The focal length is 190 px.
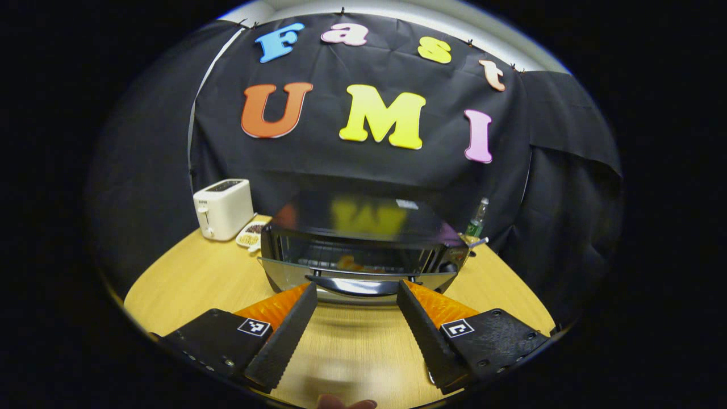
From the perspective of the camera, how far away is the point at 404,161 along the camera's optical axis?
26.47 inches

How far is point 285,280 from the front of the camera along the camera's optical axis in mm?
190

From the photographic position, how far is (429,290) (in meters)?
0.12

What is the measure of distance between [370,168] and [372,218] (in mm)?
425

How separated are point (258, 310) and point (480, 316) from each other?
13.0 cm

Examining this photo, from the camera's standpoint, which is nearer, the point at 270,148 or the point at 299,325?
the point at 299,325

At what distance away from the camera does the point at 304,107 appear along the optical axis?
21.91 inches

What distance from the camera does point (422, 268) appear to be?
25.4cm

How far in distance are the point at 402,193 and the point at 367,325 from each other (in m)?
0.56

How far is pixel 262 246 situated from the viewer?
0.742 feet

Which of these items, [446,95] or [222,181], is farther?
[446,95]

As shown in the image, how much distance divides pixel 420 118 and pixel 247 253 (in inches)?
31.38

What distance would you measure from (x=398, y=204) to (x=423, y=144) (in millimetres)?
438

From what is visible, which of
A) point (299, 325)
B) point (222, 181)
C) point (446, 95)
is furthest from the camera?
point (446, 95)

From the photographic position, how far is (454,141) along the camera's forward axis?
639 mm

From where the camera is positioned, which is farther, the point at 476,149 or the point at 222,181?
the point at 476,149

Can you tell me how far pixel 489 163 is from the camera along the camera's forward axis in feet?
2.15

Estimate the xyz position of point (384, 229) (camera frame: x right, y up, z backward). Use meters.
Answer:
(0.031, -0.033, -0.256)

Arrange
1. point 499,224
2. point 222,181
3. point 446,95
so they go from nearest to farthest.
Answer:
point 222,181 → point 446,95 → point 499,224

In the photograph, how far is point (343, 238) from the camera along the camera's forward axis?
22.3 centimetres

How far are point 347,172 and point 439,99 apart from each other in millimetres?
548

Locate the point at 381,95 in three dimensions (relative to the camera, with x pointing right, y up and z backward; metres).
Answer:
(0.075, 0.507, -0.578)

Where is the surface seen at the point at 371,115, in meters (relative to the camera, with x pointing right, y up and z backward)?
(0.034, 0.403, -0.606)
